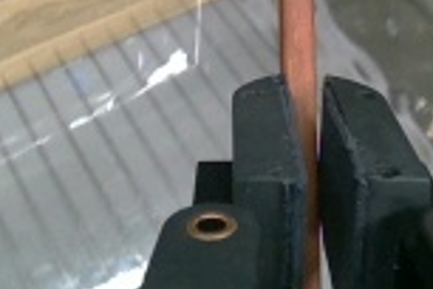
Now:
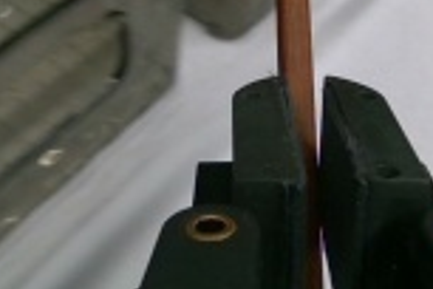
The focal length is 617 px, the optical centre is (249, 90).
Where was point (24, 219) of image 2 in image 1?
out of view
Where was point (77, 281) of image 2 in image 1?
out of view
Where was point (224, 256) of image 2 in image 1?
on the gripper
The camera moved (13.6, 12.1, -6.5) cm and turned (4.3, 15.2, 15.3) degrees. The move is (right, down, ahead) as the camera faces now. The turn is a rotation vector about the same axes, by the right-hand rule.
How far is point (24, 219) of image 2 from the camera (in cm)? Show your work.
Match in image 1: out of view, so can't triangulate
Depth by eye ~ 19.0 cm
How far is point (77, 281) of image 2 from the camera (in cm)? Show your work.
Match in image 1: out of view, so can't triangulate
Depth by eye ~ 18.2 cm
